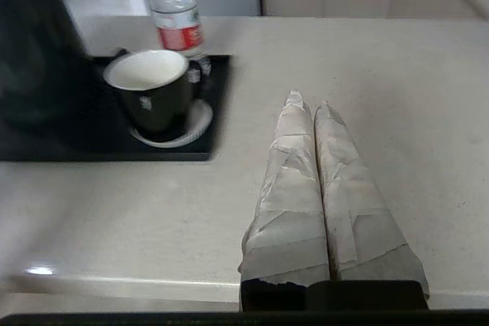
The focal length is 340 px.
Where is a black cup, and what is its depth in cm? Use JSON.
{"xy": [148, 74], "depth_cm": 42.2}
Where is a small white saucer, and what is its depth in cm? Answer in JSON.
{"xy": [199, 118], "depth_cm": 46.7}
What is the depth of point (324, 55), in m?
0.595
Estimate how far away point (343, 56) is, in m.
0.591
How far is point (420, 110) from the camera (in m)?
0.485
